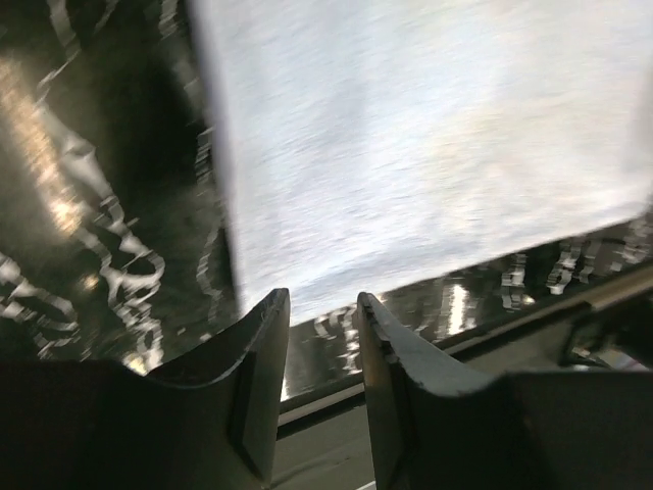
How much farther than the surface at (177, 254) is the surface at (441, 343) from the camera? [centimeters] Number only. -> 13.4
Estimate the distance between the camera and the surface at (390, 232). [centimeters] Number only. -> 23.3
Which is closer to where the photo was taken from, the surface at (180, 160) or the surface at (472, 207)? -> surface at (180, 160)
Measure the straight-line distance from the surface at (441, 343) to the surface at (381, 199). [centimeters] Number only. -> 17.1
Find the distance between the surface at (381, 199) and the camera. [centimeters] Number only. -> 22.4
Distance of the surface at (222, 15) from the lens? [centimeters] Number only. -> 16.1
